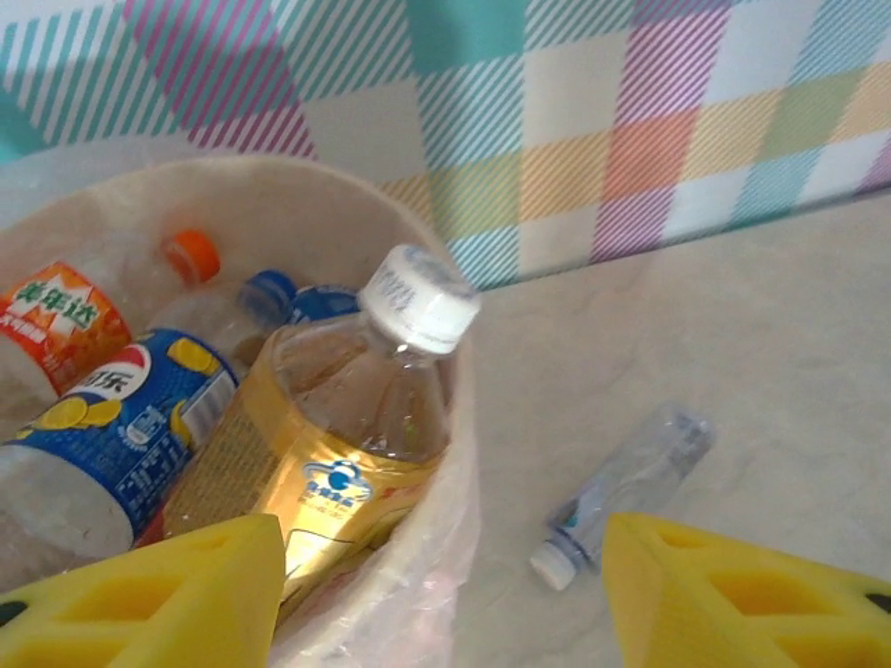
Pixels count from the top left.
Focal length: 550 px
Q: What width must the gripper clear to close on the orange cap (inches)?
A: Around 1.0 in across.
Q: Which is at less depth: the orange label seen at 57,316 or the orange cap?
A: That's the orange label.
Q: Seen from the camera, which is farther off, the barcode label seen at 202,414 or the bottle seen at 648,466?
A: It's the bottle.
